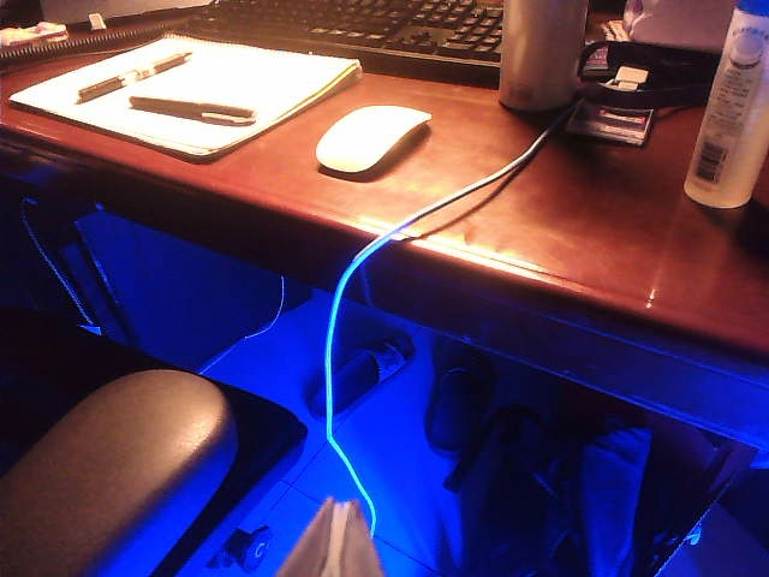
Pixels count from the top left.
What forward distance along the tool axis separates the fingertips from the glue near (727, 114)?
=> 251 mm.
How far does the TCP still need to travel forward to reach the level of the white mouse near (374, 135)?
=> 360 mm.
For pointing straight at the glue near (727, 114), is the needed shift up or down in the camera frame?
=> Up.
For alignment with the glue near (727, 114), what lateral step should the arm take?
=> 192 mm to the right.
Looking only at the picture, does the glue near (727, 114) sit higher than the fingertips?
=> Yes.
